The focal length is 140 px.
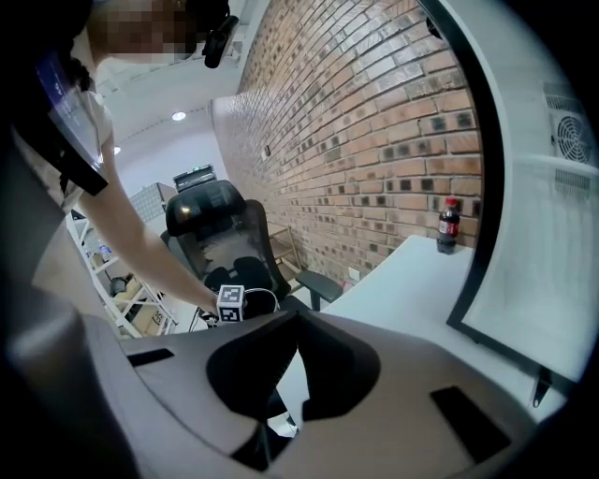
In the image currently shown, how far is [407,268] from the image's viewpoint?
31.5 centimetres

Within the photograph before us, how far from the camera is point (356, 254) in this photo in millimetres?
787

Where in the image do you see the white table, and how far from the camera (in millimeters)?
(401, 280), 287 millimeters

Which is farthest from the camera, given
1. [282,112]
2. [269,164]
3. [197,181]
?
[197,181]

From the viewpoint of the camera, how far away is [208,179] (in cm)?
382.7

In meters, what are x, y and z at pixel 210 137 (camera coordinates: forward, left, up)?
(3.319, 2.646, 3.032)

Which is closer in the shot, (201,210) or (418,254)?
(418,254)

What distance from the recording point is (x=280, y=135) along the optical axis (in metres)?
0.927

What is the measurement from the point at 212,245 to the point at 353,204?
0.690 meters

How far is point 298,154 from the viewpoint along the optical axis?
865 mm

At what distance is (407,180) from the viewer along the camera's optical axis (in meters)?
0.394

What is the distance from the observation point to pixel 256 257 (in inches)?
26.36

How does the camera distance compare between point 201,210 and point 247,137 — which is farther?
point 247,137

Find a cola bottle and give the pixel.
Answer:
(450, 224)

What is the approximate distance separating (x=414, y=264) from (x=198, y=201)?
0.779 meters

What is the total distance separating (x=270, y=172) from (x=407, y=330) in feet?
4.954

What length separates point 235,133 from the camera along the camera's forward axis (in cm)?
191.1

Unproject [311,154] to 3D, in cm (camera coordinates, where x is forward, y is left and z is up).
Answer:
(76.0, -7.8, 48.7)

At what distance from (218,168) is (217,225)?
4333mm
